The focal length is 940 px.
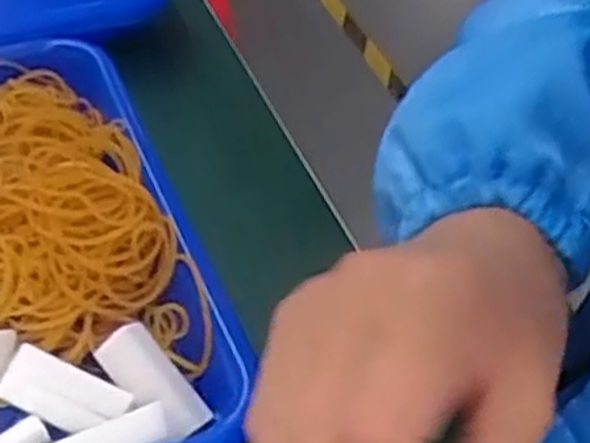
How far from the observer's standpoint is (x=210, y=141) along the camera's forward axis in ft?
2.095

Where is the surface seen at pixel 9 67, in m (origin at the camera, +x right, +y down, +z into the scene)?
(-0.136, -0.073, 0.453)

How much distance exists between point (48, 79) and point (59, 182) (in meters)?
0.080

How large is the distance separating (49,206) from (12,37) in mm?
131

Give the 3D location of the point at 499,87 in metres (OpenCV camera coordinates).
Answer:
(0.067, -0.044, 0.307)

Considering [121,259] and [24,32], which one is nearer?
[121,259]

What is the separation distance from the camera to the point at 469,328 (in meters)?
0.237

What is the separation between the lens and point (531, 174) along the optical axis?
29.9cm

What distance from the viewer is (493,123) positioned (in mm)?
300

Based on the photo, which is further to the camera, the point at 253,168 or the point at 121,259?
the point at 253,168

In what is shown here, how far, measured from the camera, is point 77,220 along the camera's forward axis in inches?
14.88

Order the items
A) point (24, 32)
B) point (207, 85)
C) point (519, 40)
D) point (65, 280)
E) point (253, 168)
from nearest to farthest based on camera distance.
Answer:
point (519, 40)
point (65, 280)
point (24, 32)
point (207, 85)
point (253, 168)

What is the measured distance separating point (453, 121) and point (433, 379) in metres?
0.108

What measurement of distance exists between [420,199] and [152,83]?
10.97 inches

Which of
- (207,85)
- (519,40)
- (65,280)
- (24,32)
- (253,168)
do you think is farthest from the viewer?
(253,168)

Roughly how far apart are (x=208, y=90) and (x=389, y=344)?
1.295 feet

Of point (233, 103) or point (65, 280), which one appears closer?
point (65, 280)

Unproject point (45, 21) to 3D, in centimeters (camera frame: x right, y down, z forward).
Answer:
(-12.3, -9.9, 46.9)

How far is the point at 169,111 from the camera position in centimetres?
59.2

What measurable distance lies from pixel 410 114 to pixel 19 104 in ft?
0.633

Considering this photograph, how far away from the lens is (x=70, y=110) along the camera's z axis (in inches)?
17.19

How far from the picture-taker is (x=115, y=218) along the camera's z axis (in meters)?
0.379

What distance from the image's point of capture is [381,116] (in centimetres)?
294.4
